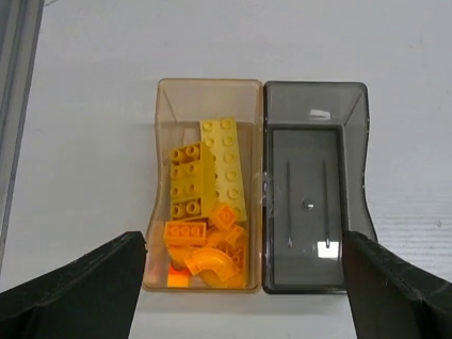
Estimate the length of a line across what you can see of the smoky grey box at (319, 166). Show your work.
True size ≈ 16.7 cm
Endpoints: (319, 82), (319, 293)
Size in the image = 293 - 82 = 211 px
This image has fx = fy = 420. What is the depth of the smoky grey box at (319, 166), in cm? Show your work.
Depth = focal length · true size / size in the image = 420 · 16.7 / 211 = 33.2 cm
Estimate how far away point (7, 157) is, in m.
0.374
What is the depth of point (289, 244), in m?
0.348
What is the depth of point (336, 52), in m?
0.405
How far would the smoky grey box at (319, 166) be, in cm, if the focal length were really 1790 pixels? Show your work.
Depth = focal length · true size / size in the image = 1790 · 16.7 / 211 = 141.7 cm
